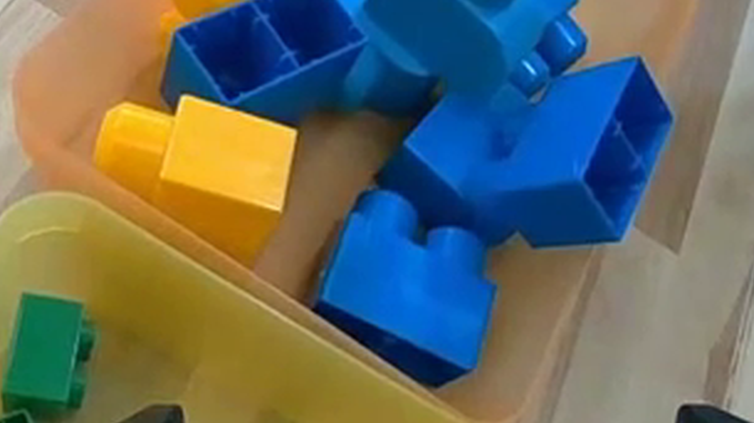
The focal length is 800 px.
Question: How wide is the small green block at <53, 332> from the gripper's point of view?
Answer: 20 millimeters.

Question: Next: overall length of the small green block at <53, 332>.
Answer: 34 millimeters.

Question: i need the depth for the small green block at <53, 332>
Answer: 241 millimeters.

